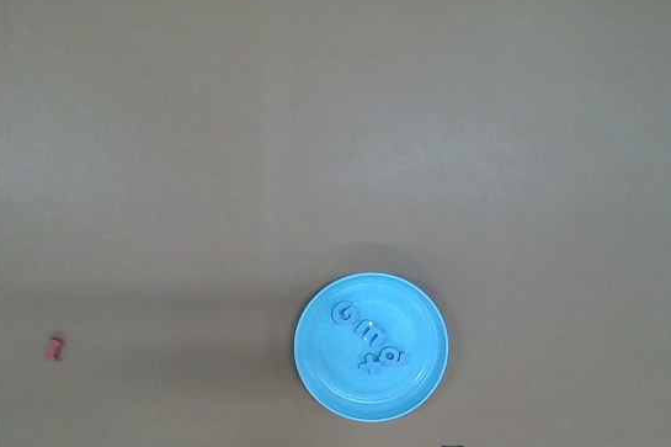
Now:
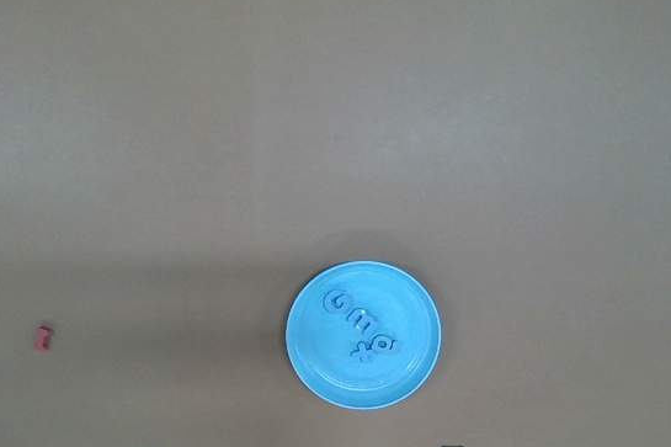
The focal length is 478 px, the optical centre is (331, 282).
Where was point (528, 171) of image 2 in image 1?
[533, 185]
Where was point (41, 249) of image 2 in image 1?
[55, 261]
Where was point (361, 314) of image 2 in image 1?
[368, 326]
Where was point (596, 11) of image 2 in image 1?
[596, 31]
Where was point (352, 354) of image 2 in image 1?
[360, 365]
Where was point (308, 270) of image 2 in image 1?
[316, 282]
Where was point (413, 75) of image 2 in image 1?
[418, 92]
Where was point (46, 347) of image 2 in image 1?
[57, 358]
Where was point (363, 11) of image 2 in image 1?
[371, 32]
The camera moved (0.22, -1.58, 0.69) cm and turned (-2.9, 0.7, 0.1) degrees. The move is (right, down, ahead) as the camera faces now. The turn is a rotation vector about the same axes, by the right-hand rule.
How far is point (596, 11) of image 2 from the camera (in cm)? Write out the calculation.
In image 1: (596, 31)
Lens distortion: small
With the camera's turn undone = (596, 31) rotated by (2.9, -0.7, -0.1) degrees = (595, 1)
Parallax in y = 1 - 11 = -10 px
Pixels from centre = 1 - 282 = -281 px
Depth = (focal length * move down - pixels from centre * move ahead) / parallax = (478 * (-1.58) - (-281) * 0.69) / (-10) = (-755.24 - (-193.89)) / (-10) = -561.35 / (-10) = 56.1 cm
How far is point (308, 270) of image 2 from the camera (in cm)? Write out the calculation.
In image 1: (316, 282)
Lens distortion: small
With the camera's turn undone = (316, 282) rotated by (2.9, -0.7, -0.1) degrees = (310, 258)
Parallax in y = 258 - 270 = -12 px
Pixels from centre = 258 - 282 = -24 px
Depth = (focal length * move down - pixels from centre * move ahead) / parallax = (478 * (-1.58) - (-24) * 0.69) / (-12) = (-755.24 - (-16.56)) / (-12) = -738.68 / (-12) = 61.6 cm
